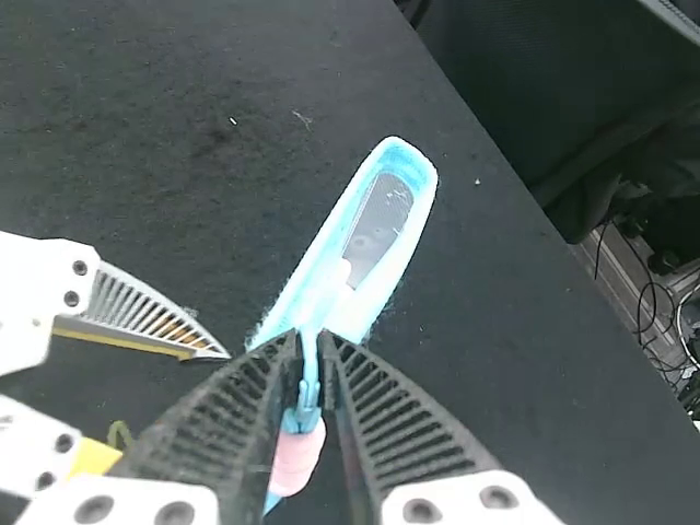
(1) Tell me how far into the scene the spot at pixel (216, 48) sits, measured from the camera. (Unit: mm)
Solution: Its depth is about 464 millimetres.
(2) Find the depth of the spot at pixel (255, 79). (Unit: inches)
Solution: Close to 18.2 inches.
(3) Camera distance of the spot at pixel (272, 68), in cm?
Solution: About 47.3 centimetres from the camera.
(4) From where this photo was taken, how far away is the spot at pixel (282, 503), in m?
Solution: Roughly 0.326 metres from the viewpoint.
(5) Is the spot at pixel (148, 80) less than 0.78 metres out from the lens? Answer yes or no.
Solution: Yes.
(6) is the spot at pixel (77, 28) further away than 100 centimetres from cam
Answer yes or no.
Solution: No.
